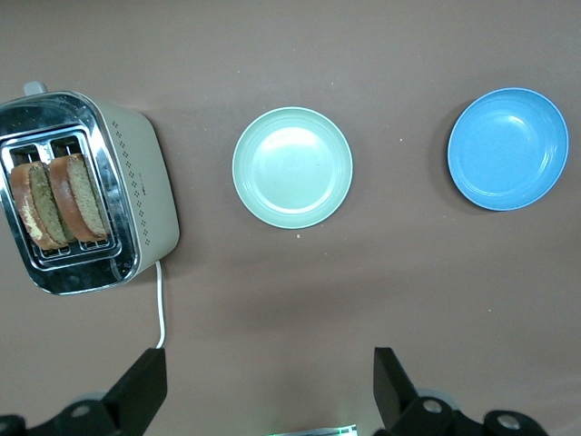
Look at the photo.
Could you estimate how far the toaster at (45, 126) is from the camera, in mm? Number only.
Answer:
416
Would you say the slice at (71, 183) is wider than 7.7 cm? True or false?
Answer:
False.
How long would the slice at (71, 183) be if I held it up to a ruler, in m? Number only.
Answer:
0.101
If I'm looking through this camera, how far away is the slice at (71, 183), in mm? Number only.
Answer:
388
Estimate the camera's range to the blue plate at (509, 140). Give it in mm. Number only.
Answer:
584
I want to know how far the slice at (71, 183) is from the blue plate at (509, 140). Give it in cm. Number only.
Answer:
64.7
